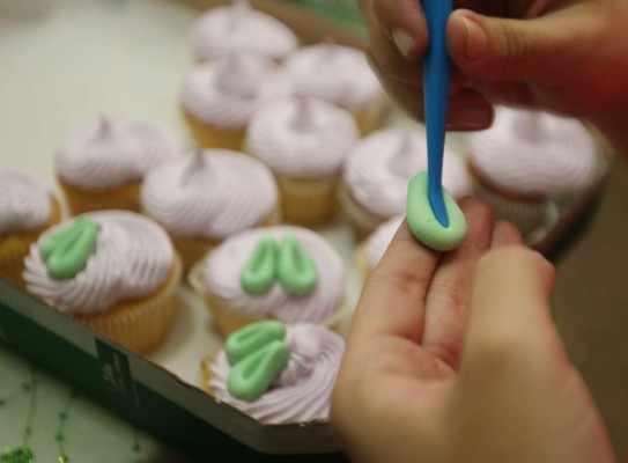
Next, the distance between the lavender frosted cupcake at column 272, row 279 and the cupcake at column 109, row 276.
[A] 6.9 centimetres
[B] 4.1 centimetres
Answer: A
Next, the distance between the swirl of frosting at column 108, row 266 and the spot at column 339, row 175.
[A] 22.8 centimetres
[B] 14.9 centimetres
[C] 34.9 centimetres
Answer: B
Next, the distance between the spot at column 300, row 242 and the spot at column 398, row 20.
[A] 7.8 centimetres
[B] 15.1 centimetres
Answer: B
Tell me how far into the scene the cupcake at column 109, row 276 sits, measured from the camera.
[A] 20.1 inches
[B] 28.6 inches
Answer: A
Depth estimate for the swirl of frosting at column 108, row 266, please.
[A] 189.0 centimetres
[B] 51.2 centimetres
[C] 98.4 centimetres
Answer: B
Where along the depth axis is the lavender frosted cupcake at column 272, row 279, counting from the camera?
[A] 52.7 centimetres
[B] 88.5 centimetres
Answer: A
